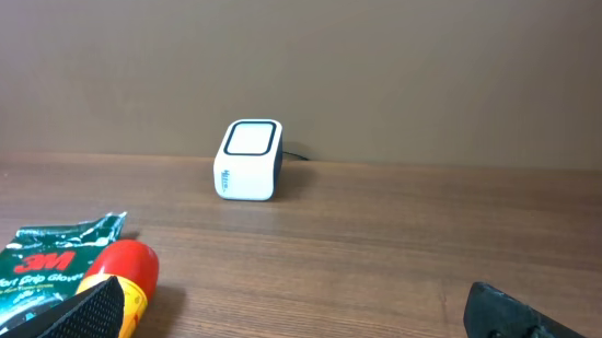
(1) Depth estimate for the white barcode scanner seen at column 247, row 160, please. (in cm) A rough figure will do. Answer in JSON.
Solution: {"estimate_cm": 51}
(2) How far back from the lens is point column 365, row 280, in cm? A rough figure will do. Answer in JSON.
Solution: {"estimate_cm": 37}
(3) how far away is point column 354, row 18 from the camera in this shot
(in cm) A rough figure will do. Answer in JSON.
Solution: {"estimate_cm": 54}
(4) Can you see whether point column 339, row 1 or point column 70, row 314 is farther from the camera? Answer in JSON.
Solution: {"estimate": "point column 339, row 1"}
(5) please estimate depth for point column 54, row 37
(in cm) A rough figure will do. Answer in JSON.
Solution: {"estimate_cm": 64}
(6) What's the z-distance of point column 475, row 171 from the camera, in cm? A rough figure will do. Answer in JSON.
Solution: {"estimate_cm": 58}
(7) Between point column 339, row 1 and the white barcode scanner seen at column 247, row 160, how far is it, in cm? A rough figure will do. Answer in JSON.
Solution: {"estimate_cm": 27}
